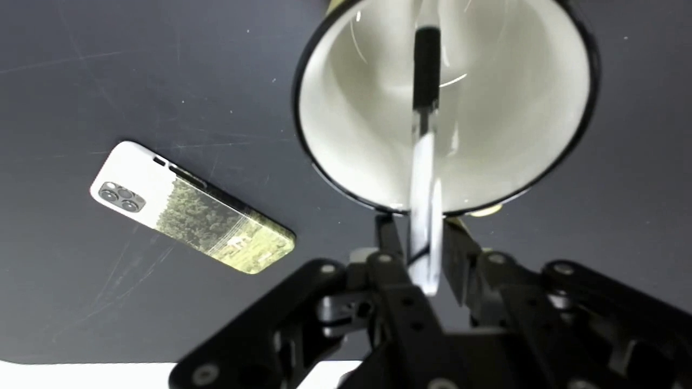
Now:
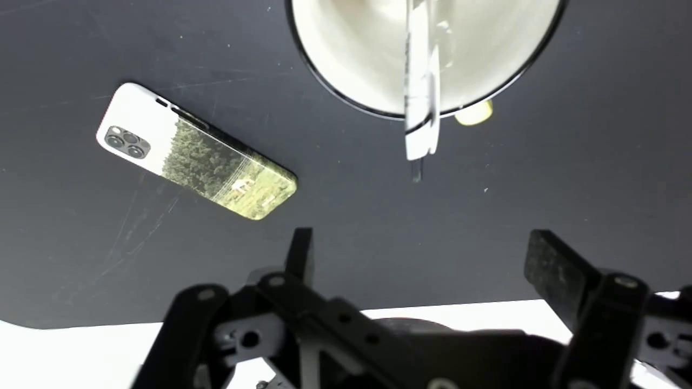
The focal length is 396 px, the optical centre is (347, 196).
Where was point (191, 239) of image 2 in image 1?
[183, 287]
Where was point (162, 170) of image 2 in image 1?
[156, 224]
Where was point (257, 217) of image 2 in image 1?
[252, 271]
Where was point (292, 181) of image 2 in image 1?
[290, 240]
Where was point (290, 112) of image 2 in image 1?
[291, 175]
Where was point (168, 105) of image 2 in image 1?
[166, 163]
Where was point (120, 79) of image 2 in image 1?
[118, 136]
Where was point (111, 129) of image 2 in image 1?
[106, 184]
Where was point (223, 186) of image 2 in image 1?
[218, 242]
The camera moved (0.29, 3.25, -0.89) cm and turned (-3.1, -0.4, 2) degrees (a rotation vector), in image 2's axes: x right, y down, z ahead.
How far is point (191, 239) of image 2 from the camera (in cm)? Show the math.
Match in image 1: (183, 287)
Lens distortion: small
Corrected for the turn = (183, 287) rotated by (3.1, 0.4, -2) degrees = (191, 270)
Shift in y = 270 - 239 = 31 px
Pixels from centre = 270 - 196 = 74 px
Depth = (focal length * move down - pixels from centre * move ahead) / shift = (396 * 3.25 - 74 * (-0.89)) / 31 = (1287 - (-65.86)) / 31 = 1352.86 / 31 = 43.6 cm
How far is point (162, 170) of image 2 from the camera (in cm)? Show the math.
Match in image 1: (156, 224)
Lens distortion: small
Corrected for the turn = (156, 224) rotated by (3.1, 0.4, -2) degrees = (161, 209)
Shift in y = 209 - 170 = 39 px
Pixels from centre = 209 - 196 = 13 px
Depth = (focal length * move down - pixels from centre * move ahead) / shift = (396 * 3.25 - 13 * (-0.89)) / 39 = (1287 - (-11.57)) / 39 = 1298.57 / 39 = 33.3 cm
